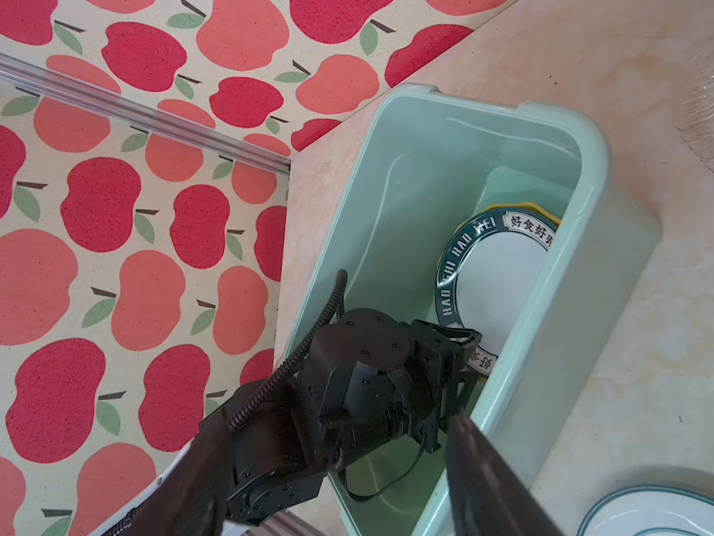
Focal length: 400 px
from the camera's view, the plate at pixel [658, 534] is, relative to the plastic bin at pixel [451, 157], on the right.
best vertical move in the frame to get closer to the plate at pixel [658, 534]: down
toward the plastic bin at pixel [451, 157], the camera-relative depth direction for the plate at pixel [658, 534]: farther
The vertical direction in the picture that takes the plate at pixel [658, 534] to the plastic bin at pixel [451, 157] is up.
